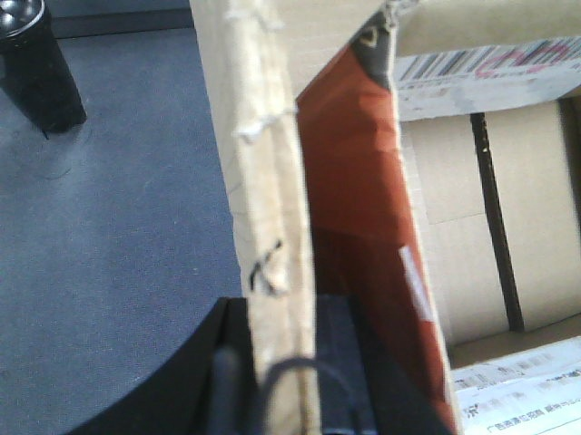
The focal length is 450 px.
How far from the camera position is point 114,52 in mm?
727

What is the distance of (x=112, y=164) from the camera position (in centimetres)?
62.5

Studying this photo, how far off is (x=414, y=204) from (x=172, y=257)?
37.9cm

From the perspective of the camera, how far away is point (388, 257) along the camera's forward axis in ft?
0.368

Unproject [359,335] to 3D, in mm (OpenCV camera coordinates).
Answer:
(15, 27, 87)

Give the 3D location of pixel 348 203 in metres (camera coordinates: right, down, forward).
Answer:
(0.020, 0.002, 0.132)

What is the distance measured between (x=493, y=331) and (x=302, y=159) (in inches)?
7.07

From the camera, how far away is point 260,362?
74 mm

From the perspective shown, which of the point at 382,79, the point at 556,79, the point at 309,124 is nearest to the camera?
the point at 382,79

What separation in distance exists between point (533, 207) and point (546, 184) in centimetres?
1.7

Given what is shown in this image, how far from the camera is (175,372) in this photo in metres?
0.077

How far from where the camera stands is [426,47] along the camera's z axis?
141mm

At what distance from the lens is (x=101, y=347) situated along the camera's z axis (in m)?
0.496

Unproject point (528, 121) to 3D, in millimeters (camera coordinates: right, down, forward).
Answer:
(152, -47, 275)

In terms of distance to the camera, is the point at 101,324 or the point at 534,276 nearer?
the point at 534,276

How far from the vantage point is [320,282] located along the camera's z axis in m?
0.172

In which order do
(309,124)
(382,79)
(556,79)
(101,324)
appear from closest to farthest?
1. (382,79)
2. (309,124)
3. (556,79)
4. (101,324)

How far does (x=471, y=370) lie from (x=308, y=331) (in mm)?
193

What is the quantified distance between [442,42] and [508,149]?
16.0 cm

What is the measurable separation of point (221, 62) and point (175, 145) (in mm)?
581

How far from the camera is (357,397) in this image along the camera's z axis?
73 mm

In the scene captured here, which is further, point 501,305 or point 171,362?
point 501,305

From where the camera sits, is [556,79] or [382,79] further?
[556,79]
